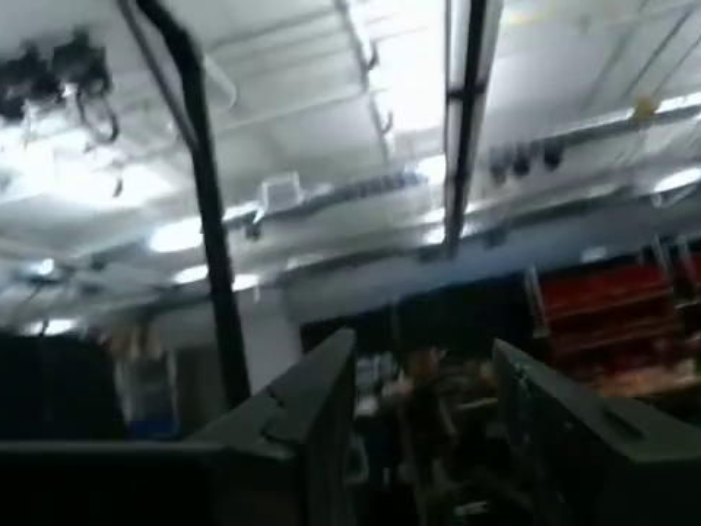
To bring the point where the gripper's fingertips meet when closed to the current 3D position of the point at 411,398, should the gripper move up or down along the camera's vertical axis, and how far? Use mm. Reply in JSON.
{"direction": "down", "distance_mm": 786}

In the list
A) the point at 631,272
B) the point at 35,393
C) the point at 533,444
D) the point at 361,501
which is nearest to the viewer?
the point at 533,444

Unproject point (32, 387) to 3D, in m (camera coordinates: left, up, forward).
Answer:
(1.550, -0.611, 2.367)

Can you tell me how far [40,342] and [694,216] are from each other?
199.99 inches

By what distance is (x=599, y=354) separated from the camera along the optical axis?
3857 millimetres

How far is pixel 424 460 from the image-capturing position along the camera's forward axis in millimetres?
2870

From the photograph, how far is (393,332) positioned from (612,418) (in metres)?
4.381

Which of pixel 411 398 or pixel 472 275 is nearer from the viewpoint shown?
pixel 411 398

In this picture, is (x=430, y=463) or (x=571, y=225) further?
(x=571, y=225)

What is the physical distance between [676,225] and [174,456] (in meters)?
5.096

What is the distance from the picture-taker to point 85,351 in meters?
2.831

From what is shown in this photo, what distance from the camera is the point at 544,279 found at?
4196 mm

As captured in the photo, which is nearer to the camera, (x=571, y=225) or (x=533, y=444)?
(x=533, y=444)

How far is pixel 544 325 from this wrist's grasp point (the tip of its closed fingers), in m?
4.320

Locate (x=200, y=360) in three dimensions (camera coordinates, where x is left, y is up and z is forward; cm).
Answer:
(136.8, -89.3, 440.7)

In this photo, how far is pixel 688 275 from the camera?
394.7 cm

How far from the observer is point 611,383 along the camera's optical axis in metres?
2.834

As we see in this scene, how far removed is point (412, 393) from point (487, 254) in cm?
204.5

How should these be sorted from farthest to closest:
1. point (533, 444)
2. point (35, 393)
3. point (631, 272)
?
point (631, 272)
point (35, 393)
point (533, 444)

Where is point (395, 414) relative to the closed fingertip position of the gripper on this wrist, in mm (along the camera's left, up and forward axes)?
(-248, -863, 2641)

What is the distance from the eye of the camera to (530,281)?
13.831 feet

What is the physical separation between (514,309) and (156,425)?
10.910 ft

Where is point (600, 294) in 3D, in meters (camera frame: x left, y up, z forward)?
(-2.190, -0.274, 4.025)

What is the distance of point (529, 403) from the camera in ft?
0.269

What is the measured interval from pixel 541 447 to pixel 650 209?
5032 mm

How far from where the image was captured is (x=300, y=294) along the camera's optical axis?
4659 millimetres

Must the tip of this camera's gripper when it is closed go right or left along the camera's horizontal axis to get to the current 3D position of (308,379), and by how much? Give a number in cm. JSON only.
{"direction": "left", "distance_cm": 2.2}
